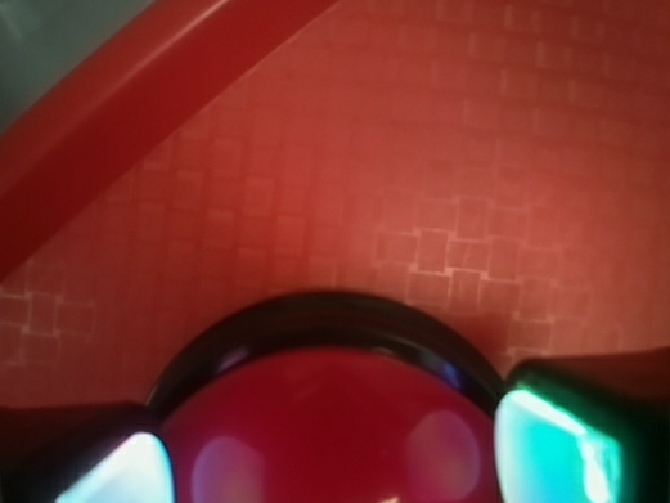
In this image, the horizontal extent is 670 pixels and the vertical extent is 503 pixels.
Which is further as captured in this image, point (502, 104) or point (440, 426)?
point (502, 104)

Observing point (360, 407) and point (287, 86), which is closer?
point (360, 407)

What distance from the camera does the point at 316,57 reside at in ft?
0.318

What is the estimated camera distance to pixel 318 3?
0.095m

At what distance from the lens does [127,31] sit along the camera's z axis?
0.082 metres

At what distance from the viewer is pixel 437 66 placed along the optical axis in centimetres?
9.7

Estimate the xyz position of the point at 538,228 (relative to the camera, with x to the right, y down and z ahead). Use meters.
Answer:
(0.046, -0.005, 0.096)

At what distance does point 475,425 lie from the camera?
7.6 cm

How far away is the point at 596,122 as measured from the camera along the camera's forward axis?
97 mm

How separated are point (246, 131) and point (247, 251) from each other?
27 mm

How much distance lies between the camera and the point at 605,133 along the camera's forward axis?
0.097 m

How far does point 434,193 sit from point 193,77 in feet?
0.188

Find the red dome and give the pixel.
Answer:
(340, 463)

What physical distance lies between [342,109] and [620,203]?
0.068m

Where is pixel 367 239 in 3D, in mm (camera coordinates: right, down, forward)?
(7, -3, 95)

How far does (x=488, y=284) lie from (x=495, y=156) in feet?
0.095

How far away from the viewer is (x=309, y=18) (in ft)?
0.317
